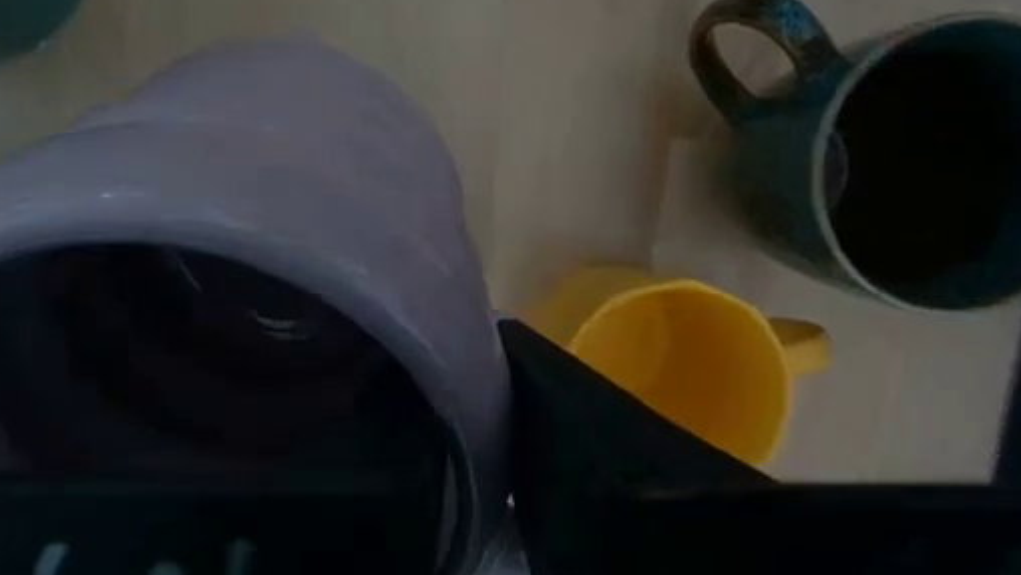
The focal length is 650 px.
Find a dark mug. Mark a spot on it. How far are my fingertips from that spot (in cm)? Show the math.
Where the fingertips would meet: at (483, 357), depth ≈ 11.0 cm
Dark mug: at (897, 169), depth ≈ 28.6 cm
Forward = object depth − fingertip depth = 28.6 − 11.0 = 17.6 cm
Right of the fingertips ≈ 20.0 cm
Down from the fingertips ≈ -5.2 cm
Distance = √(forward² + right² + down²) = √(17.6² + 20.0² + (-5.2)²) = 27.1 cm
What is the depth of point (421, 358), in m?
0.071
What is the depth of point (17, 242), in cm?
6.6
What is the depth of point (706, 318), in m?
0.264
